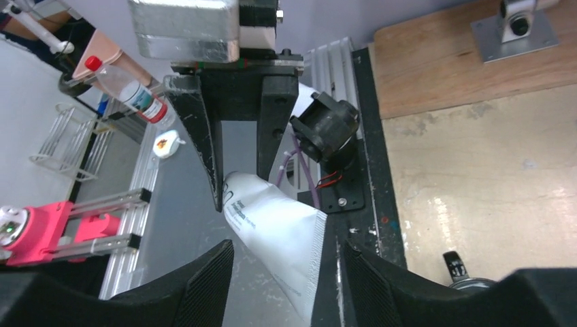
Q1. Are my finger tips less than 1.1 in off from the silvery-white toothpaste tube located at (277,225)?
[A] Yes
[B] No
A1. [A] Yes

